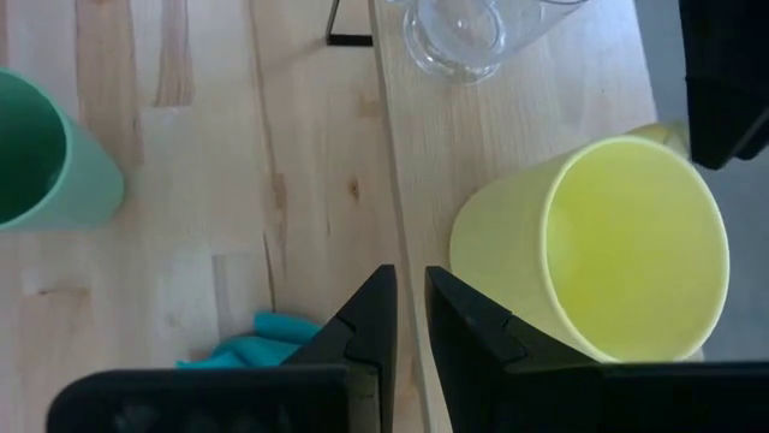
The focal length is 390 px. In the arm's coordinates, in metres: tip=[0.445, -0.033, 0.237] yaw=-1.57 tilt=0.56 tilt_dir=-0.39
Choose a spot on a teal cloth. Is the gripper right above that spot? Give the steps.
Teal cloth: at (284, 332)
Spot straight below the gripper: (331, 276)
Offset right in the picture ≈ -0.038 m
Offset up in the picture ≈ -0.043 m
Picture right, in the arm's axes = (cos(yaw), sin(yaw)) = (cos(-1.57), sin(-1.57)) = (0.001, -1.000)
Picture up, in the arm's axes = (-sin(yaw), cos(yaw)) = (1.000, 0.001)
Move = offset right × picture right + offset up × picture up = -0.038 × (0.001, -1.000) + (-0.043) × (1.000, 0.001) = (-0.043, 0.038) m
Target = tip + move = (0.445, -0.033) + (-0.043, 0.038) = (0.402, 0.005) m
Length of the move = √((-0.043)² + 0.038²) = 0.057 m
Lined up (within 0.02 m)? 0.057 ≥ 0.02, so no
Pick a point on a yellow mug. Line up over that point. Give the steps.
Yellow mug: at (591, 245)
Spot straight below the gripper: (331, 276)
Offset right in the picture ≈ 0.108 m
Offset up in the picture ≈ 0.016 m
Picture right, in the arm's axes = (cos(yaw), sin(yaw)) = (cos(-1.57), sin(-1.57)) = (0.001, -1.000)
Picture up, in the arm's axes = (-sin(yaw), cos(yaw)) = (1.000, 0.001)
Move = offset right × picture right + offset up × picture up = 0.108 × (0.001, -1.000) + 0.016 × (1.000, 0.001) = (0.016, -0.108) m
Target = tip + move = (0.445, -0.033) + (0.016, -0.108) = (0.461, -0.141) m
Length of the move = √(0.016² + (-0.108)²) = 0.109 m
Lined up already (within 0.02 m)? 0.109 ≥ 0.02, so no
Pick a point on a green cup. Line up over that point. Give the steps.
Green cup: at (65, 190)
Spot straight below the gripper: (331, 276)
Offset right in the picture ≈ -0.151 m
Offset up in the picture ≈ 0.045 m
Picture right, in the arm's axes = (cos(yaw), sin(yaw)) = (cos(-1.57), sin(-1.57)) = (0.001, -1.000)
Picture up, in the arm's axes = (-sin(yaw), cos(yaw)) = (1.000, 0.001)
Move = offset right × picture right + offset up × picture up = -0.151 × (0.001, -1.000) + 0.045 × (1.000, 0.001) = (0.045, 0.151) m
Target = tip + move = (0.445, -0.033) + (0.045, 0.151) = (0.490, 0.118) m
Length of the move = √(0.045² + 0.151²) = 0.158 m
Lined up already (within 0.02 m)? 0.158 ≥ 0.02, so no
